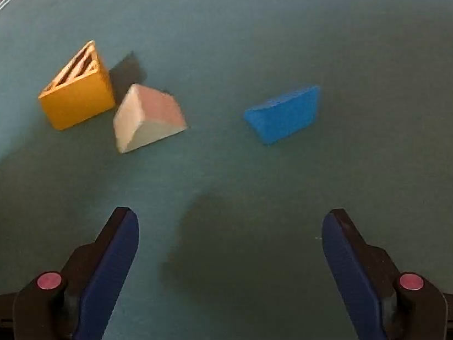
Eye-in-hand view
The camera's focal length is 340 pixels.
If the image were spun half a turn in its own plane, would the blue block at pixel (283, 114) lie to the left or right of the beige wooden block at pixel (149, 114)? left
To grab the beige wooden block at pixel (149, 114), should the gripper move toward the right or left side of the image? left
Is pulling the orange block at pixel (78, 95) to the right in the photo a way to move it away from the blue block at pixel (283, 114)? no
